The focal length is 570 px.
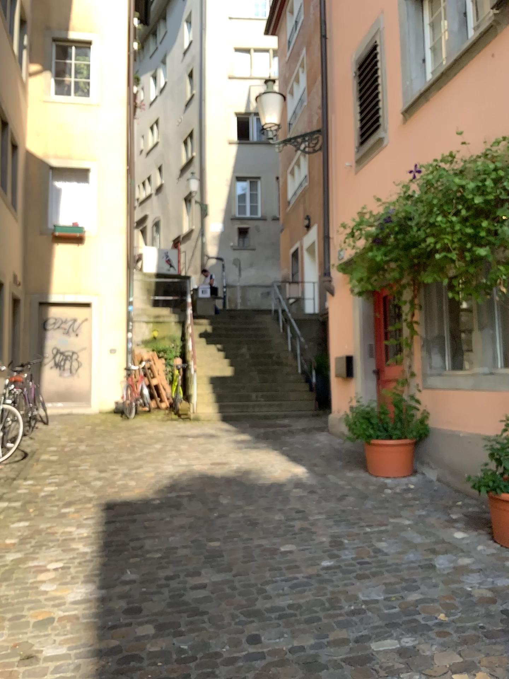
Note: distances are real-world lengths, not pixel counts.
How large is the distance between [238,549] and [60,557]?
1.11 meters

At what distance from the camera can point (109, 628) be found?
8.90ft

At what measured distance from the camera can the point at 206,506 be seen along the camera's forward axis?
181 inches

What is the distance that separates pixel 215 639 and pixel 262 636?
0.71ft

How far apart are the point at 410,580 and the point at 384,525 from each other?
0.88 m

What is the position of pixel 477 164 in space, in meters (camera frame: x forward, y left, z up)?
(4.11, -1.59, 1.24)

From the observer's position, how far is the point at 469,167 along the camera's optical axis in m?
4.18

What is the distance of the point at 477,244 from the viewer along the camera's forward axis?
4117 mm

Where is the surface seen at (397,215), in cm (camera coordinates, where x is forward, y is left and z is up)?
(483, -119, 103)

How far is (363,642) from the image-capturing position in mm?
2547

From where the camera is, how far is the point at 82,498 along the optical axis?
484cm

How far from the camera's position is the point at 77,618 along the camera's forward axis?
9.25 feet

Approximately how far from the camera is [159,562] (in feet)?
11.4

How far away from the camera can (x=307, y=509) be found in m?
4.45

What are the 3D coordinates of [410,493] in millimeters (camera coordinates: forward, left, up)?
(4738, -1281, -1284)

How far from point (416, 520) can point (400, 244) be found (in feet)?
7.34
